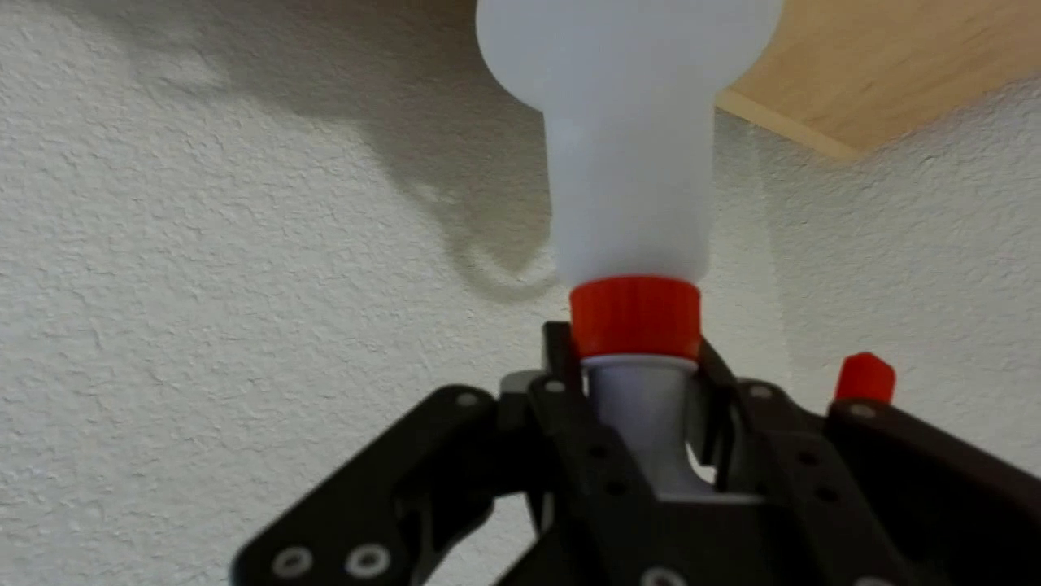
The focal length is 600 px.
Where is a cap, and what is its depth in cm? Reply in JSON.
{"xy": [634, 310], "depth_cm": 14.5}
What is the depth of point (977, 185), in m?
0.48
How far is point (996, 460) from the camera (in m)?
0.11
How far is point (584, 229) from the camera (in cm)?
15.5
